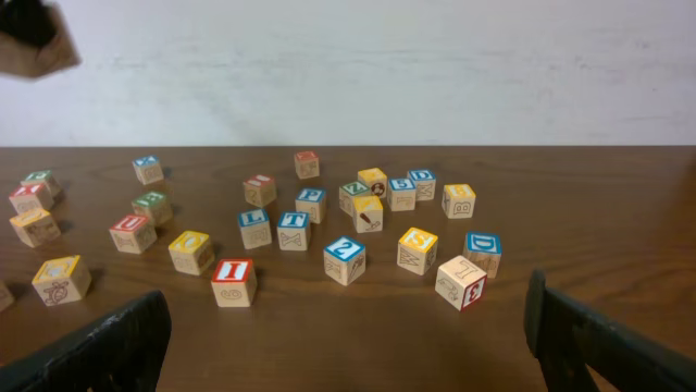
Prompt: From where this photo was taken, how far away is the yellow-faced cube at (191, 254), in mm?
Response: 337 mm.

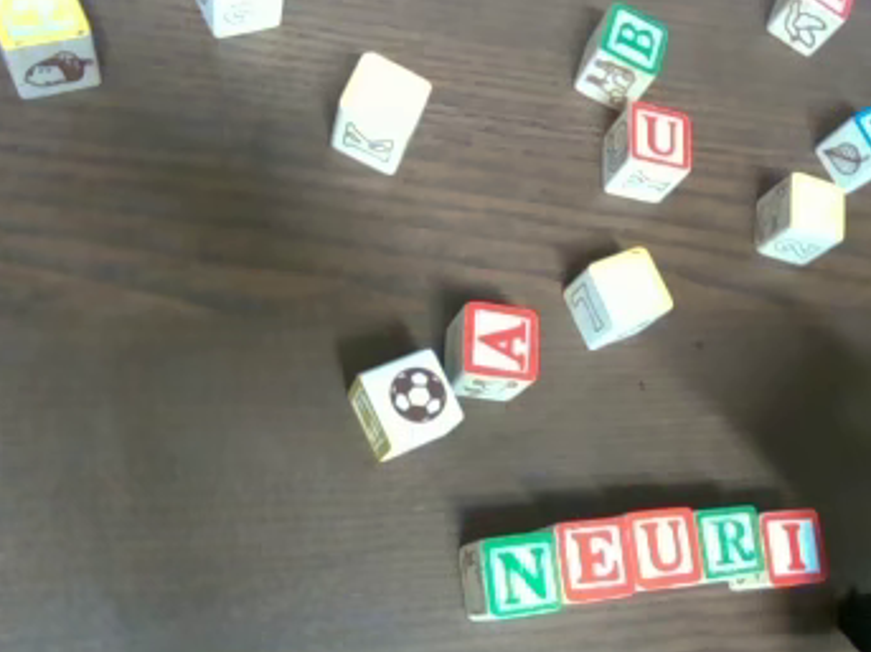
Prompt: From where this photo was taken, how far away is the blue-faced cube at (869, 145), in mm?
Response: 412 mm.

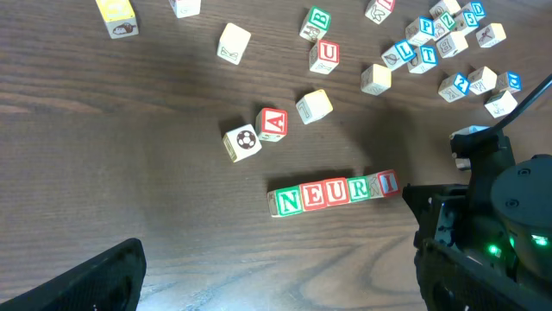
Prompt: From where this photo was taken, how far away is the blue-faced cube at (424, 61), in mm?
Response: 425 mm.

